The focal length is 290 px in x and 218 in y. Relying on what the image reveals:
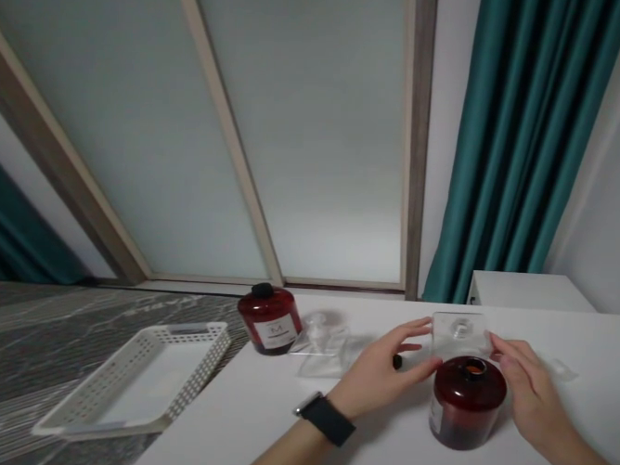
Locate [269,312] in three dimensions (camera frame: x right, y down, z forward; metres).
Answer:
(-0.054, 0.155, 0.465)

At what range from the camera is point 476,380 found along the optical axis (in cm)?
23.8

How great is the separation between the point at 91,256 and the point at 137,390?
202.3 cm

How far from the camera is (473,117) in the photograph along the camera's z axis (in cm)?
87.1

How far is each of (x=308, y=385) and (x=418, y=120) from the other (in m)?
1.14

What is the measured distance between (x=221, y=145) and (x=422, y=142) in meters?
0.92

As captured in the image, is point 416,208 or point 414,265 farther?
point 414,265

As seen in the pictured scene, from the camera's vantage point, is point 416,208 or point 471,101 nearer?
point 471,101

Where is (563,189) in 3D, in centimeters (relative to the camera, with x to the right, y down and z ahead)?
(89.4, -22.7, 84.0)

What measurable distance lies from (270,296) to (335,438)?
0.25 meters

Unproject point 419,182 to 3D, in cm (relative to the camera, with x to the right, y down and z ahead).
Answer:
(44.9, -28.7, 118.5)

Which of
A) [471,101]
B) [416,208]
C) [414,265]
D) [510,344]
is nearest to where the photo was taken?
[510,344]

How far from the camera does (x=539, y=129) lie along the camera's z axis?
80.0 centimetres

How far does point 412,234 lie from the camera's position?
134.8 centimetres

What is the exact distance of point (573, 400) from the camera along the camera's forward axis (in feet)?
0.90

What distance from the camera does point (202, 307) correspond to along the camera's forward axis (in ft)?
3.40

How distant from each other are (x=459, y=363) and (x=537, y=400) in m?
0.08

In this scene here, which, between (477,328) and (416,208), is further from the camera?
(416,208)

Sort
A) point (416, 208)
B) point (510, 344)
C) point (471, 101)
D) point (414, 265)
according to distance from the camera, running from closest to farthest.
1. point (510, 344)
2. point (471, 101)
3. point (416, 208)
4. point (414, 265)

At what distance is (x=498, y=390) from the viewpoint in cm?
23.1

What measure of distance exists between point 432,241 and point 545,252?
1.655 feet

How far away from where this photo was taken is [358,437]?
0.31 metres

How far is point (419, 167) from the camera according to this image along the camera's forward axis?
114.9cm
